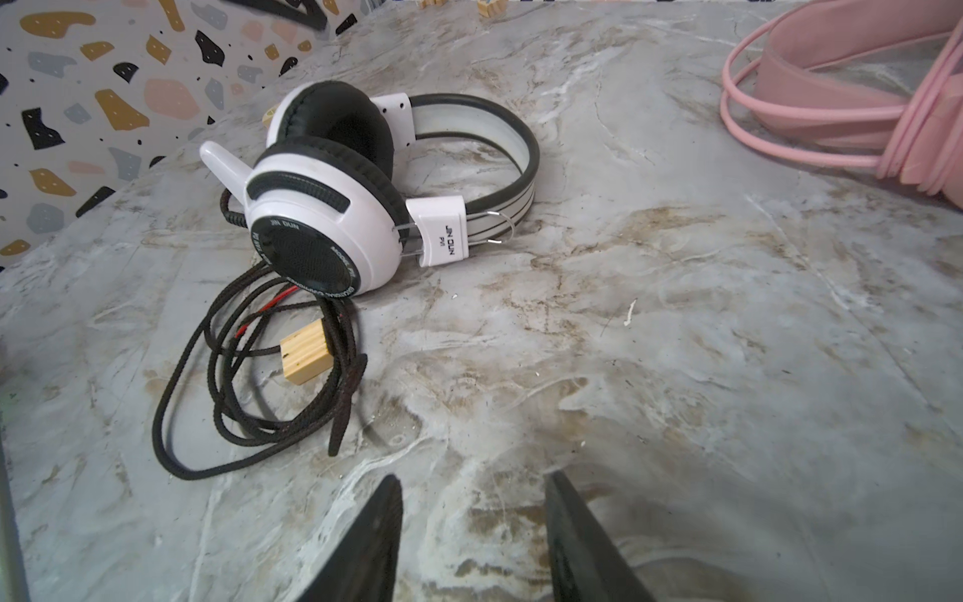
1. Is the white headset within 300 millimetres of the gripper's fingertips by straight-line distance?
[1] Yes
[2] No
1
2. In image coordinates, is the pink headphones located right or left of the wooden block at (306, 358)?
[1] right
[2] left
1
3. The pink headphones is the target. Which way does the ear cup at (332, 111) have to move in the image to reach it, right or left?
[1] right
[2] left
1
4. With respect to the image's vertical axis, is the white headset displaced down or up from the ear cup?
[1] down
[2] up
1
